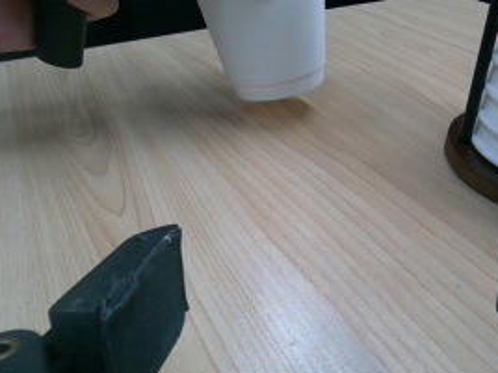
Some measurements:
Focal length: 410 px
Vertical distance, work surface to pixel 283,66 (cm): 4.0
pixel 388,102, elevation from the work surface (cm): 0.0
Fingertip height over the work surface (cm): 4.8
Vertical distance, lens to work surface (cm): 12.8
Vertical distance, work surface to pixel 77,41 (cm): 5.3
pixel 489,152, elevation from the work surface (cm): 1.8
